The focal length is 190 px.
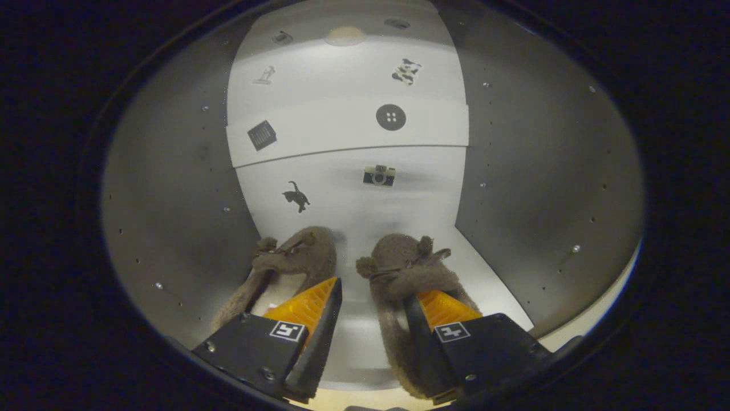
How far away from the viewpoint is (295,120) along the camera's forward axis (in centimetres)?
19.8

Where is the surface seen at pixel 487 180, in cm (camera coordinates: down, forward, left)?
(-4.8, 20.7, -15.3)

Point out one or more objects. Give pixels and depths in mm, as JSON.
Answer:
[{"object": "white floor", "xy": [365, 217], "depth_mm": 280}, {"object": "button", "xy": [390, 117], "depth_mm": 210}, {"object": "cat", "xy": [296, 198], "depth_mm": 253}]

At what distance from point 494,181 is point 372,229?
196mm

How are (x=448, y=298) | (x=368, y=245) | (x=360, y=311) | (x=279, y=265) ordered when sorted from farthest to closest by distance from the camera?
1. (x=368, y=245)
2. (x=360, y=311)
3. (x=279, y=265)
4. (x=448, y=298)

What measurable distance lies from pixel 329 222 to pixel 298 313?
0.198m

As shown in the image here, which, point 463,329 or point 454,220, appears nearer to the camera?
point 463,329

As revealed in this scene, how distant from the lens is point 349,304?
185 millimetres

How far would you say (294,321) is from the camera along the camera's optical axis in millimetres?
81

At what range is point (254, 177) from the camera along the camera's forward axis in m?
0.228

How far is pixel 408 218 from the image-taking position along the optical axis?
289 mm

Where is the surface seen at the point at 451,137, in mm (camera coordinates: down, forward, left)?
(-123, 228, -115)

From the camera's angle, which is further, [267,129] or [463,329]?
[267,129]

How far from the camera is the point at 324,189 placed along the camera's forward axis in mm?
251

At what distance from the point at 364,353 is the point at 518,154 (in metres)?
0.273

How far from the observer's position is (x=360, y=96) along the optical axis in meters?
0.193

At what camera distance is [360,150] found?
230mm

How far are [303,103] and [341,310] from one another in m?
0.289
